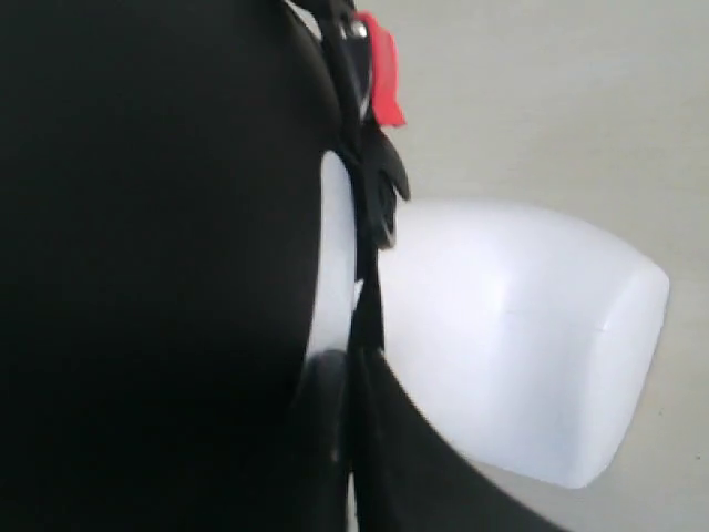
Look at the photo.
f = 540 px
Say the depth of point 707,409. I need it in inches. Leave out the unit.
10.6
Distance from camera to point 524,183 minus distance to point 298,462: what is it in inches? Leave out the unit.
12.1
Find which of point 376,438 and point 664,124 lies farther from the camera.
point 664,124
does point 668,403 sit further than 6 inches away from the lens
Yes.
How far back from the lens is point 461,311 in inches? Leave out the unit.
10.9
